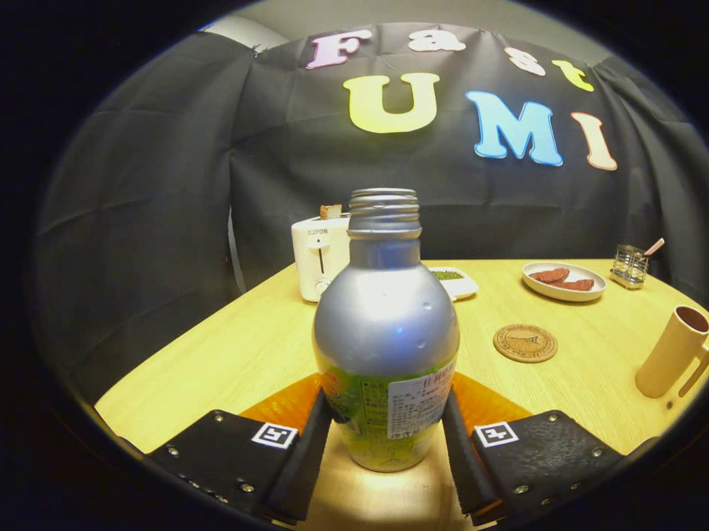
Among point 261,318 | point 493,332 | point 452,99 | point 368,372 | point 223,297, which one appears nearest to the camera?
point 368,372

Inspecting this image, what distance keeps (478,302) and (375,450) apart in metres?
0.343

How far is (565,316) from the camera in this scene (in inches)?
10.76

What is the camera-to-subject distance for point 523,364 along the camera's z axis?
208 millimetres

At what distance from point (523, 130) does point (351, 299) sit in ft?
2.926

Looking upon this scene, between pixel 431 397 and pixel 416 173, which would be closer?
pixel 431 397

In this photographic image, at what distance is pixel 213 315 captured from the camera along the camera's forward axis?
0.420 meters

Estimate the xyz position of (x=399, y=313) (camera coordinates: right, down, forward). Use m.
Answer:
(0.015, 0.019, 0.078)

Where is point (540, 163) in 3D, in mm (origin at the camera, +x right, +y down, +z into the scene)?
(593, -405, 553)

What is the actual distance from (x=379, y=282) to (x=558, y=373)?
10.70 inches

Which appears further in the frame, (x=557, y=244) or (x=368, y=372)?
(x=557, y=244)

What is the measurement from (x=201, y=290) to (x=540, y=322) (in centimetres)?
90.5

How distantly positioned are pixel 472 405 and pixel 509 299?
0.356 m

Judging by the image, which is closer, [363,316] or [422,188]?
[363,316]

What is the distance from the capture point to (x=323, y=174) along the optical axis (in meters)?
0.700

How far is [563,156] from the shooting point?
1.699ft

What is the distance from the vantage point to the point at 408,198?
0.084 metres

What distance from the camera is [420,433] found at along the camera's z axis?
0.091 m

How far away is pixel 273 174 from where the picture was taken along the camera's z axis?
2.384 ft

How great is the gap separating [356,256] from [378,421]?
0.271 feet

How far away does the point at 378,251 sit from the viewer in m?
0.085

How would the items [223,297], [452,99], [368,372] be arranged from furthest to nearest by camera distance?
[223,297] → [452,99] → [368,372]

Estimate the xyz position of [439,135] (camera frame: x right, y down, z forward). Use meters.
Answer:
(0.240, -0.460, 0.602)
